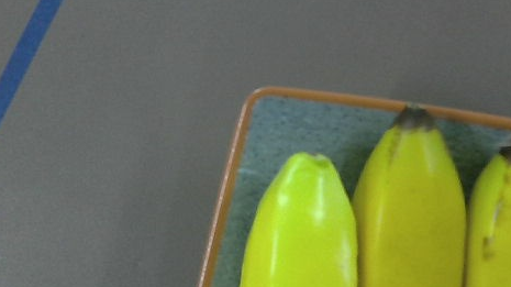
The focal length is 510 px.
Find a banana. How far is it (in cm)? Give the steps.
Location: (409, 196)
Opposite edges: (359, 269), (462, 270)
Span in pixels = √((462 - 359)² + (270 - 269)²) = 103 px
True span ≈ 3.2 cm
Depth = focal length · true span / span in pixels = 510 · 3.2 / 103 = 15.8 cm
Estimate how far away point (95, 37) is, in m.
0.239
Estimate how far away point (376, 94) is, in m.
0.229
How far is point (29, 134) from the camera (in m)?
0.240
